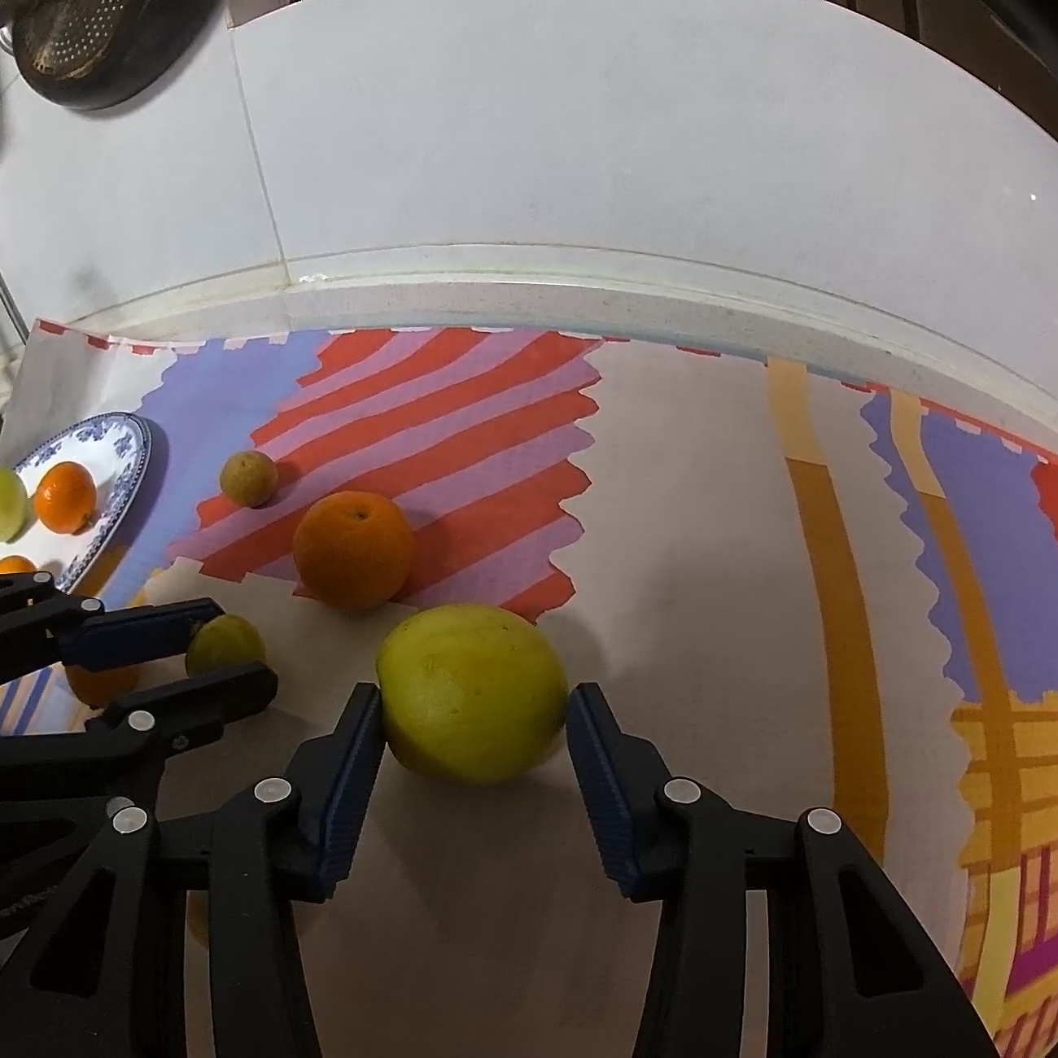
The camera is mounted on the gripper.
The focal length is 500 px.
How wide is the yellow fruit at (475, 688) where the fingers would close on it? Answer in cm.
Around 4.5 cm, I'd say.

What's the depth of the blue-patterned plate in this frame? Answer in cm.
Maybe 26.4 cm.

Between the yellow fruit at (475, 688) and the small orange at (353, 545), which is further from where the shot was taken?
The small orange lies farther out.

